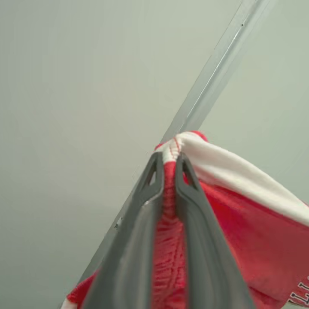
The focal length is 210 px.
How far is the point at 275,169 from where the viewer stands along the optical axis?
666 millimetres

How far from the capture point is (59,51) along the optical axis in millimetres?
350

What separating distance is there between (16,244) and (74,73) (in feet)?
1.234

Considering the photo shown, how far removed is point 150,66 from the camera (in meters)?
0.412

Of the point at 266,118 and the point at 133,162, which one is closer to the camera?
the point at 133,162

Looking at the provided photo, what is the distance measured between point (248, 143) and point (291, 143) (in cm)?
18.3

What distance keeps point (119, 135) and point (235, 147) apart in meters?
0.323

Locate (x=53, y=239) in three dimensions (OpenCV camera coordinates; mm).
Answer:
(-226, 189, 473)

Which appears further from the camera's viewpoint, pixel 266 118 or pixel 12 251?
pixel 266 118

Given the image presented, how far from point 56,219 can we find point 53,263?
0.123m

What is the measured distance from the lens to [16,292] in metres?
0.488

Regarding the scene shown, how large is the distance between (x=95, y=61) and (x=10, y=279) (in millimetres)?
507

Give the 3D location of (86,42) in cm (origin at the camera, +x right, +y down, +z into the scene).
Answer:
(-11.8, -19.6, 35.7)

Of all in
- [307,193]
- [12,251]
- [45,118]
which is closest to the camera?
[45,118]

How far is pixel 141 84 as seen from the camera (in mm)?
420

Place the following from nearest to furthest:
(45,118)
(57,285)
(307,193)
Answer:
(45,118) < (57,285) < (307,193)

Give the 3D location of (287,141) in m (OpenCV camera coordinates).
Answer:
(0.416, -0.041, 0.640)

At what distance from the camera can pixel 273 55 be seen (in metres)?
0.505

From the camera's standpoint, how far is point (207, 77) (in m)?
0.464

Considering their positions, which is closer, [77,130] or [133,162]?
[77,130]

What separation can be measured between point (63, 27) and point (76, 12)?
0.109 ft

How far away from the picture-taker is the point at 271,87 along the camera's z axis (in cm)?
54.1

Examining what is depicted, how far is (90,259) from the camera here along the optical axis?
53.1cm
